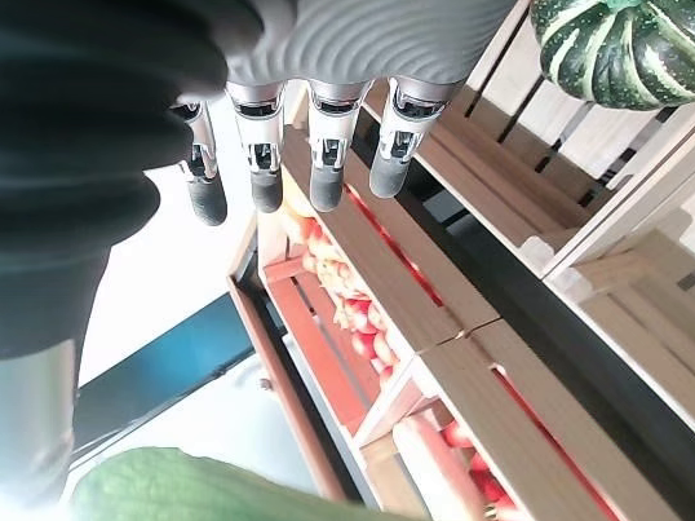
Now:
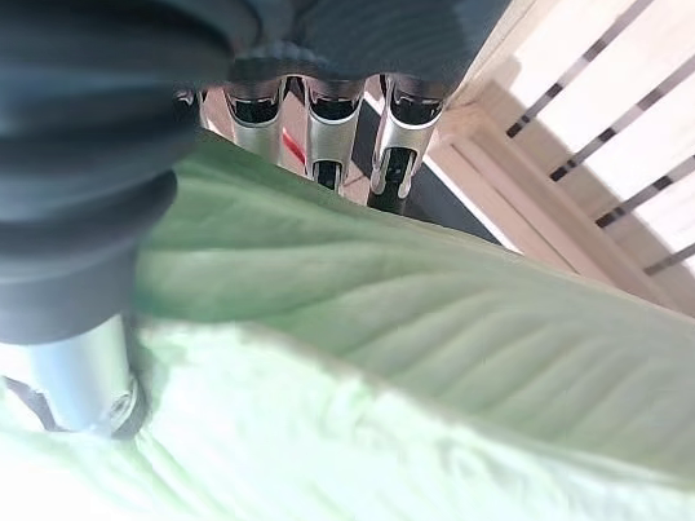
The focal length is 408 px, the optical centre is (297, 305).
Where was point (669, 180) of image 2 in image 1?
out of view
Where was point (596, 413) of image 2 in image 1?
out of view
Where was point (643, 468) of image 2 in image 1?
out of view
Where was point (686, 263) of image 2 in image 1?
out of view
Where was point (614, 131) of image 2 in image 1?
out of view
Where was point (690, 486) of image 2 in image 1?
out of view
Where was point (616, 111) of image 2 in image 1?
out of view
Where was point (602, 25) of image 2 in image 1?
out of view
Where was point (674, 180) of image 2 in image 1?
out of view
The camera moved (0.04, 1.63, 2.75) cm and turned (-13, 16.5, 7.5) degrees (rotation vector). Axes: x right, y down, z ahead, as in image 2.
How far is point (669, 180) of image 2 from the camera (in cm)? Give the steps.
In image 1: out of view, so can't triangulate
Depth ≈ 44.7 cm
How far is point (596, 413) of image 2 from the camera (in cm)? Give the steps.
In image 1: out of view, so can't triangulate
Depth ≈ 9.1 cm
